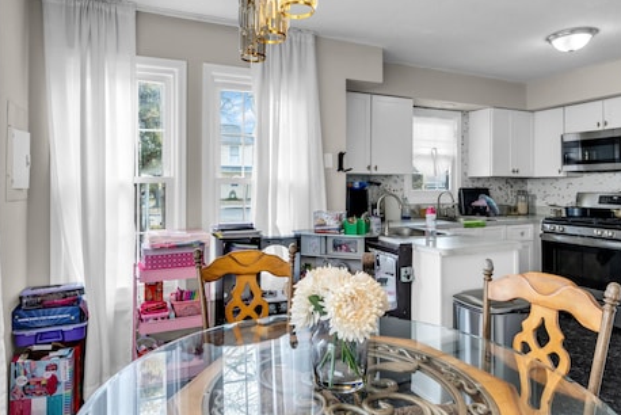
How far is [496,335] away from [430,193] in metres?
2.86

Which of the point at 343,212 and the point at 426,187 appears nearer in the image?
the point at 343,212

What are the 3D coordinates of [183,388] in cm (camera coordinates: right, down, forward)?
(-38, 54, 123)

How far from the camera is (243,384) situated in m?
1.27

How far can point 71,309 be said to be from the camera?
2.38 m

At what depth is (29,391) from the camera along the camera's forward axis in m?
2.21

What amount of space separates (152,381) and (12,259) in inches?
60.2

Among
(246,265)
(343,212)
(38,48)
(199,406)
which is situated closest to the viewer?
(199,406)

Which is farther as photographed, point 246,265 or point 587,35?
point 587,35

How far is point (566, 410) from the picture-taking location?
1.23 metres

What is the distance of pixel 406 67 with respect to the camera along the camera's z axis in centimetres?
436

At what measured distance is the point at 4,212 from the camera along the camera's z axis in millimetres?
2102

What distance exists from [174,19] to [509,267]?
9.70 feet

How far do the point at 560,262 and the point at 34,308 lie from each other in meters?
4.73

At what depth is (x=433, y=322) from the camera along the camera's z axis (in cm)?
263

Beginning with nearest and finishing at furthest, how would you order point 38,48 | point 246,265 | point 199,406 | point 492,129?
point 199,406, point 246,265, point 38,48, point 492,129

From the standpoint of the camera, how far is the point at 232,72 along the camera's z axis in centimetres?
319

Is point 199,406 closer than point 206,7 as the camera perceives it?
Yes

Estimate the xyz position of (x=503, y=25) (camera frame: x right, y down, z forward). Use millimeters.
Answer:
(1523, -1447, 3300)

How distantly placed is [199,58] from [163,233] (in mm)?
1360

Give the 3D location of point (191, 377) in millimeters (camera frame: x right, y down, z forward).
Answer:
(-380, 540, 1313)

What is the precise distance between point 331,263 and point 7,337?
194cm

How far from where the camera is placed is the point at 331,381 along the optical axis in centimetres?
121
